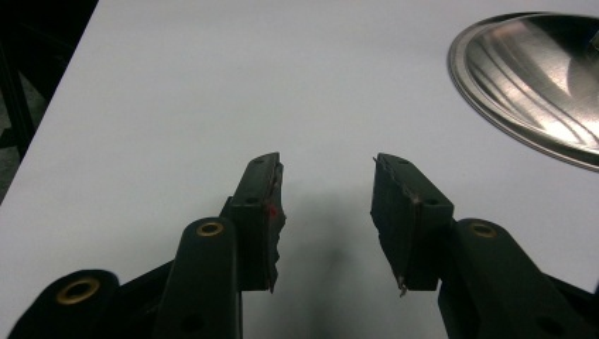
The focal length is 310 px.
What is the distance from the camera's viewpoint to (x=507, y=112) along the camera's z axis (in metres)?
0.16

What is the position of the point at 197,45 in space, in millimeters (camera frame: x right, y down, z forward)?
(-73, -89, 218)

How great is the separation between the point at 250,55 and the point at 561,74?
18.6 centimetres

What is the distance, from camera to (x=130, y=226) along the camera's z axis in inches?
5.16

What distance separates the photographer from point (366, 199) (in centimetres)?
13.4

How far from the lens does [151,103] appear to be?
18.1 cm

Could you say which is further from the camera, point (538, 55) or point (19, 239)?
point (538, 55)

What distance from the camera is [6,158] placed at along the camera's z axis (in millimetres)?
877

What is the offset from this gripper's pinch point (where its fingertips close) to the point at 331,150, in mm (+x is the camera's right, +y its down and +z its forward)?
(6, -12, 41)

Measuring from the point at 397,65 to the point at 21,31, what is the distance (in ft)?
4.14

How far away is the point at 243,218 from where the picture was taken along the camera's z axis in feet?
0.24

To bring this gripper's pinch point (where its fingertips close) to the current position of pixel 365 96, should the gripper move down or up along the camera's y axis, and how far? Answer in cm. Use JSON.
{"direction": "up", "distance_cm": 4.4}

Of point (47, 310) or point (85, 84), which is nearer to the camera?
point (47, 310)

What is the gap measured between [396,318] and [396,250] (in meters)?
0.04

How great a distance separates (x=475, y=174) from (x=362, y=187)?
0.05 m

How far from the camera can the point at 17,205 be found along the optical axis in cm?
14.1

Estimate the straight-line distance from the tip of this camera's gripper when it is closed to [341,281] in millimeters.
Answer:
40

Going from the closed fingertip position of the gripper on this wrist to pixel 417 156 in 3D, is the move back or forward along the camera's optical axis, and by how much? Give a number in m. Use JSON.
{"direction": "forward", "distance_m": 0.035}

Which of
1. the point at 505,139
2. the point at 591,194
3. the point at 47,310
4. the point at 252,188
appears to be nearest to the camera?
the point at 47,310

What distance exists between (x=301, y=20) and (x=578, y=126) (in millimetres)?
184

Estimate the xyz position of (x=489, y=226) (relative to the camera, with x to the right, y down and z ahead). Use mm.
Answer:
(42, 13, 68)

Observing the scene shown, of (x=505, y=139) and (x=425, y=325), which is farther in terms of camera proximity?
(x=505, y=139)

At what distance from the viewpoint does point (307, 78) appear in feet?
0.62

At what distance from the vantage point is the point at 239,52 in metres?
0.21

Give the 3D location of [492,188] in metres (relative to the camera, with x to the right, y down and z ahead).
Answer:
(0.084, 0.008, 0.133)

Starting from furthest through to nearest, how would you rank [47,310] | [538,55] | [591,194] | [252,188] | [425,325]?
[538,55] > [591,194] > [425,325] > [252,188] > [47,310]

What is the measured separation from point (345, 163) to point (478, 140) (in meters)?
0.07
